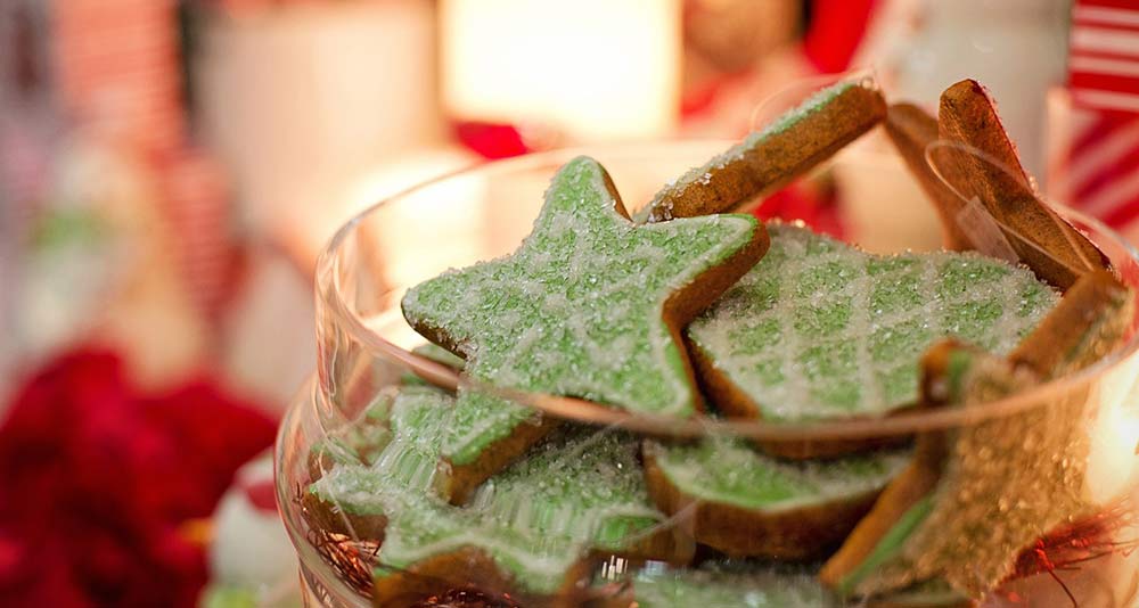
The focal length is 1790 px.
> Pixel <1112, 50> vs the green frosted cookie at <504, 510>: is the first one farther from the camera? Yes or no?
yes
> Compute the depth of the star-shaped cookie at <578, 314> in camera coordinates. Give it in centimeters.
30.2 centimeters
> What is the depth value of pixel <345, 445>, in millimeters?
326 millimeters
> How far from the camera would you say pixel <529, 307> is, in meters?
0.310 meters
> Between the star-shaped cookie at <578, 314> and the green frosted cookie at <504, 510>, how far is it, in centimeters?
3.6 centimeters
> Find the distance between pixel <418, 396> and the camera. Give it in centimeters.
32.2 centimeters
